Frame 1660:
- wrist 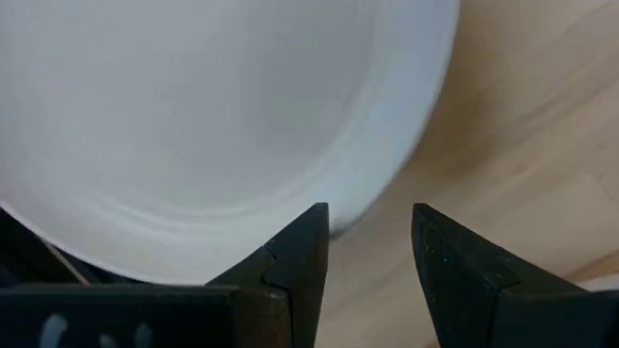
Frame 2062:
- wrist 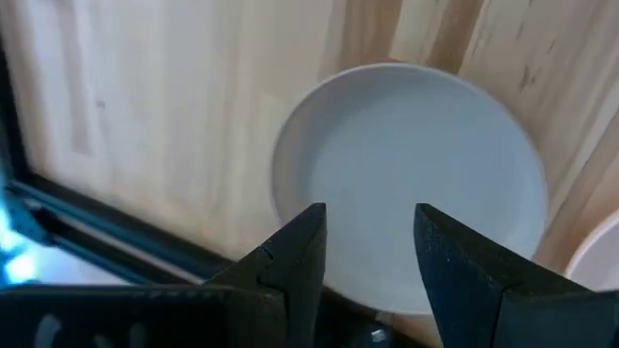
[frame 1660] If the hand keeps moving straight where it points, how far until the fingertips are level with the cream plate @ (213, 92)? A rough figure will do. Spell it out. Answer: Thirty-nine millimetres.
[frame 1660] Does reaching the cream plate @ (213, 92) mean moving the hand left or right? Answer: Left.
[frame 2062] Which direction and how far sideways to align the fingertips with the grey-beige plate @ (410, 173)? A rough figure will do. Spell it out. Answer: Thirty-six millimetres right.
